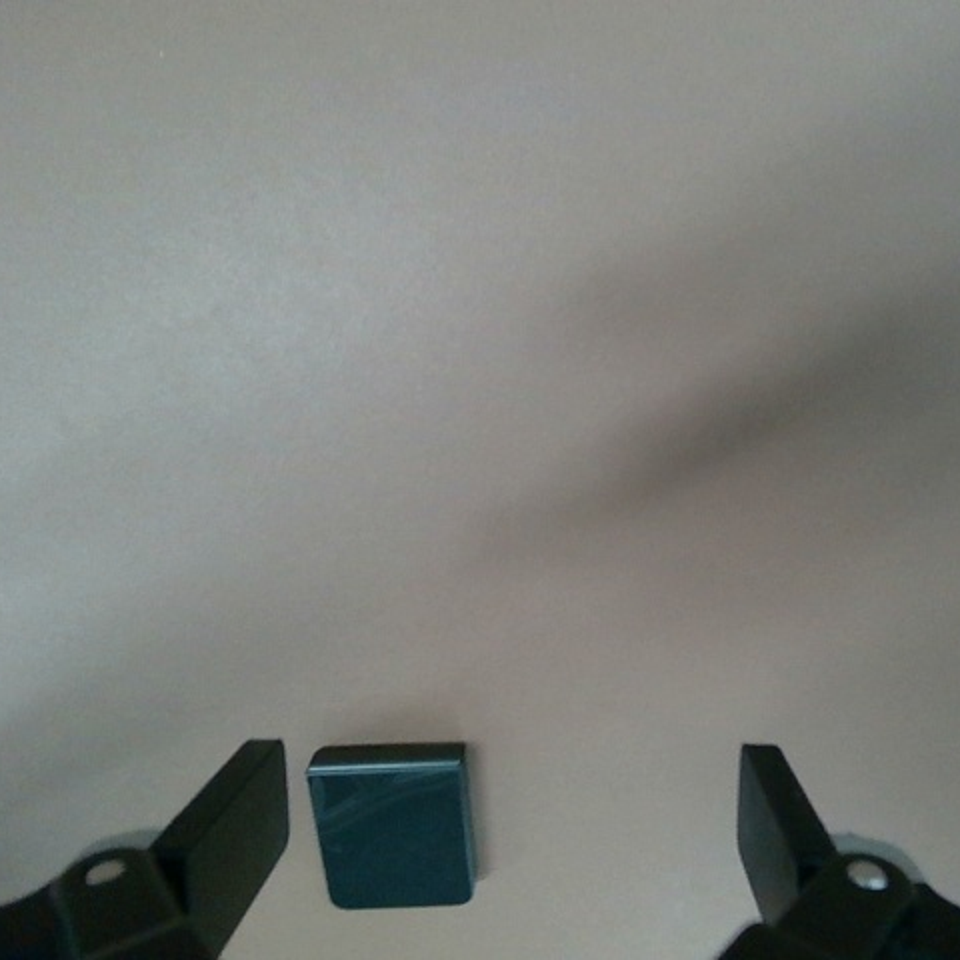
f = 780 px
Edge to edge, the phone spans 7.2 cm.
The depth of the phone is 35.9 cm.
